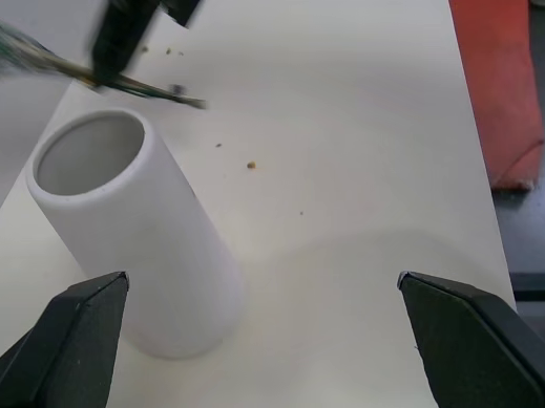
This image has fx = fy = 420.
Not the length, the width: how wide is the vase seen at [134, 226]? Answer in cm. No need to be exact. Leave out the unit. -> 6
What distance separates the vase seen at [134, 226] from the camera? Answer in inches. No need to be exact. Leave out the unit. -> 7
